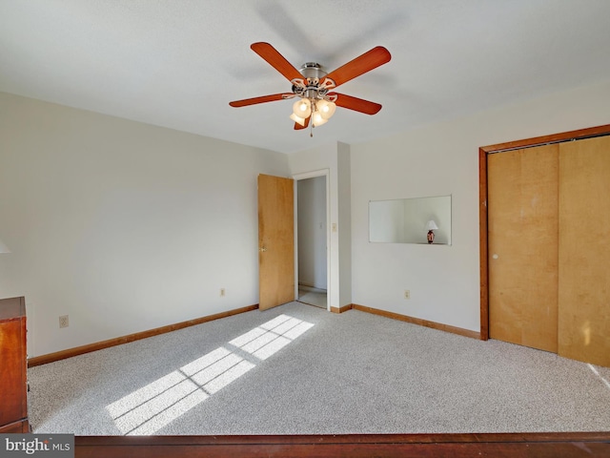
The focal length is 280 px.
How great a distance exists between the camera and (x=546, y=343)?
2.70 metres

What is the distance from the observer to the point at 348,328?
11.0 ft

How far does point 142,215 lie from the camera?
315 centimetres

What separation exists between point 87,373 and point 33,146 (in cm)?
209

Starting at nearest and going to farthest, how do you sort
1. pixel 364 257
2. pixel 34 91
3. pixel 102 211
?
pixel 34 91 < pixel 102 211 < pixel 364 257

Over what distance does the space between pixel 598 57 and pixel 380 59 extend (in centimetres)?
180

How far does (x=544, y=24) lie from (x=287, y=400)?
2912 mm

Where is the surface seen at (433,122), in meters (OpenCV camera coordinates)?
(1.51, -1.25, 3.27)

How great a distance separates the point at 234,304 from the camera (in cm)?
398

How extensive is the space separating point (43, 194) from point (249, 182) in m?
2.26

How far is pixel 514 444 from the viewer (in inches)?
25.2

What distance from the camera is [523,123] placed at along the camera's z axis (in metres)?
2.74

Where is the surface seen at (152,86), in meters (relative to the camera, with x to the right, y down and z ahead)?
(-1.28, -1.20, 2.33)

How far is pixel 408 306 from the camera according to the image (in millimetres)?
3582

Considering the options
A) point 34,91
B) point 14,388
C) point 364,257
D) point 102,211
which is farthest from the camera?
point 364,257

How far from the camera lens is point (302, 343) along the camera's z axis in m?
2.94

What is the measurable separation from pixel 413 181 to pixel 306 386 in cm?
263

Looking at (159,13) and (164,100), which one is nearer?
(159,13)

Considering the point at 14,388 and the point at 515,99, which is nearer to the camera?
the point at 14,388

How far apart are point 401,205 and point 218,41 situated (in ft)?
9.16

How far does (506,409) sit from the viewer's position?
6.18 feet

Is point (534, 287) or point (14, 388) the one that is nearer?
point (14, 388)

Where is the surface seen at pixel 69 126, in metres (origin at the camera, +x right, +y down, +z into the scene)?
(-2.30, -1.00, 2.70)
